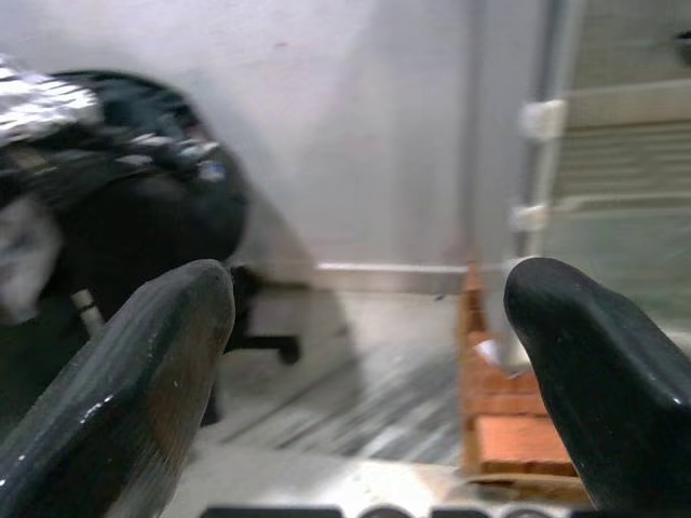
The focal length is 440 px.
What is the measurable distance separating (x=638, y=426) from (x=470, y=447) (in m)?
0.870

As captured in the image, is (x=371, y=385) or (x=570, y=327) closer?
(x=570, y=327)

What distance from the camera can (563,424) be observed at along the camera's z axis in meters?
0.080

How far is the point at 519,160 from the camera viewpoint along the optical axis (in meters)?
0.521

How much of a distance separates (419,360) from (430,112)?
0.559 m

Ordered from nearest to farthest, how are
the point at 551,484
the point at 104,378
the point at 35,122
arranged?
the point at 104,378, the point at 35,122, the point at 551,484

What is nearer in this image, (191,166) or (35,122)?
(35,122)

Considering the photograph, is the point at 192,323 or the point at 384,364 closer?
the point at 192,323

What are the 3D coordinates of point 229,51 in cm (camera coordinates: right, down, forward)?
(-24.9, -43.7, 91.5)

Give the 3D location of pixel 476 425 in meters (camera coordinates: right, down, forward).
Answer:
(0.247, 0.320, 0.847)

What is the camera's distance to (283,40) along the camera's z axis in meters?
0.887

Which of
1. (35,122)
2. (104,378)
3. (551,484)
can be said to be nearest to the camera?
(104,378)

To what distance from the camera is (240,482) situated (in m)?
0.867

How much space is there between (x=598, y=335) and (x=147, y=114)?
3.042ft

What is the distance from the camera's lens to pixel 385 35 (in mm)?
858

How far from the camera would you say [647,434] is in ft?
0.200

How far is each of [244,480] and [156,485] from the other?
915 mm

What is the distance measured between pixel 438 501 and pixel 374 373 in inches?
11.94

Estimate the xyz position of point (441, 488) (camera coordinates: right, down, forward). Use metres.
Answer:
(0.174, 0.429, 0.825)

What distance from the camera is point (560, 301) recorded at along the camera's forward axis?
8.0cm

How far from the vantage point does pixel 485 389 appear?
2.662 feet

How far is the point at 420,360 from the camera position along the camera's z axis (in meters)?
1.037

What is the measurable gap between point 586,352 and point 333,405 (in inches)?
37.81
